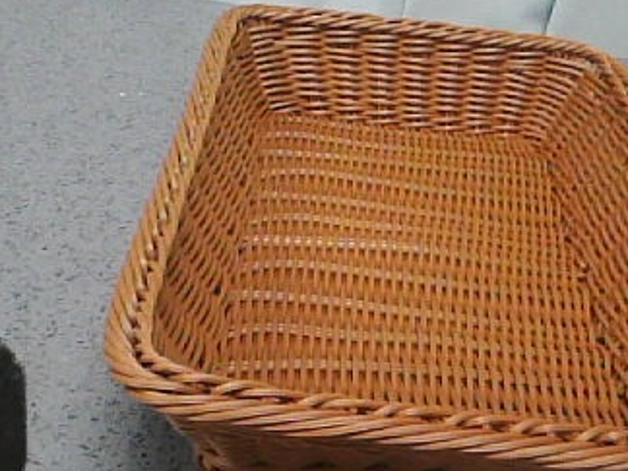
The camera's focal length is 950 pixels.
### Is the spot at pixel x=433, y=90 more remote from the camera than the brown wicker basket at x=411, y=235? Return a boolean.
True

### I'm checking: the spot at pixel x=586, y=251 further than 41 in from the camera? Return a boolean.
False

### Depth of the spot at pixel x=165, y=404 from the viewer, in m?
0.293

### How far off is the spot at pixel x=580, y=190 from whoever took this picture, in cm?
51.2

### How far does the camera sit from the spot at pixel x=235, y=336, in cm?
40.3

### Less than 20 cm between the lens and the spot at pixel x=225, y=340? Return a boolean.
False

